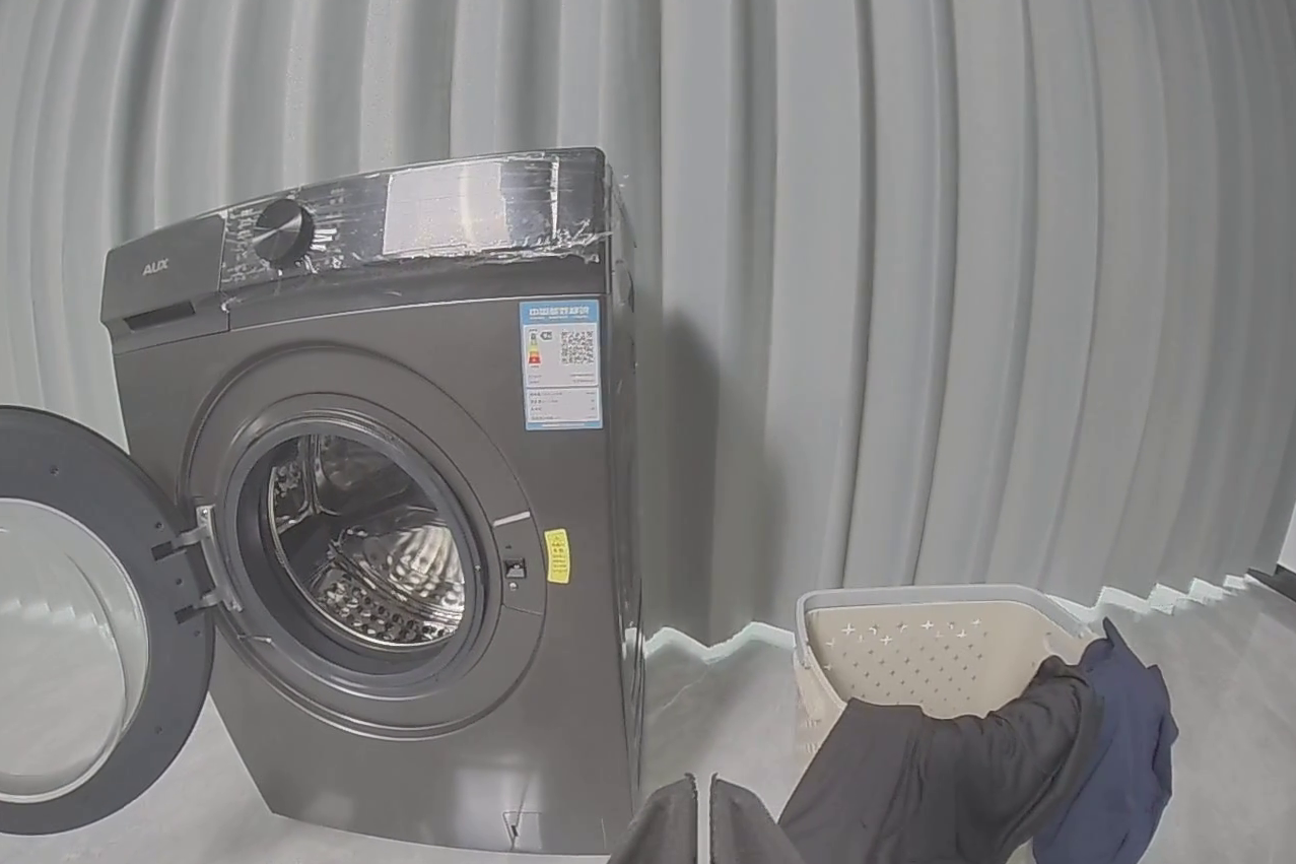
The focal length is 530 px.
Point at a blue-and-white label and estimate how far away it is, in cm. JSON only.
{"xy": [560, 331], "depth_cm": 42.5}
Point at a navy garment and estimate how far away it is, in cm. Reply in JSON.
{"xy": [1108, 824], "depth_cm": 45.2}
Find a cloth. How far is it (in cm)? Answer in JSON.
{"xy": [905, 808], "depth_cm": 45.2}
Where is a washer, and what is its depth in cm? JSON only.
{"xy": [370, 510], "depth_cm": 79.3}
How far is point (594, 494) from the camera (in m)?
0.48
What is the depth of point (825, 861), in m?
0.48
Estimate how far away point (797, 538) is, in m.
1.13
